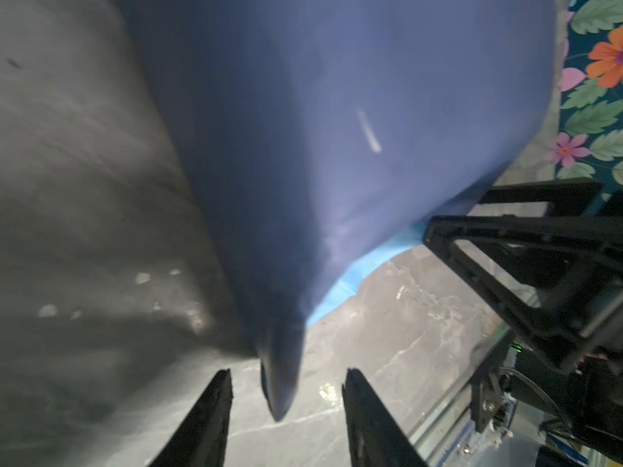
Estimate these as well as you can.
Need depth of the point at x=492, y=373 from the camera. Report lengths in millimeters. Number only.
318
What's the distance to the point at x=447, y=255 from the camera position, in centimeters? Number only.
14.6
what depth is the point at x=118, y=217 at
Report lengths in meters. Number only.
0.086
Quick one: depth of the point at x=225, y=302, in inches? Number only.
4.5
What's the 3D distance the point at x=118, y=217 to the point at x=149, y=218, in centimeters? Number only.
1.0
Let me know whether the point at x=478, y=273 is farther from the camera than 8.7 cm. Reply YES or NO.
YES
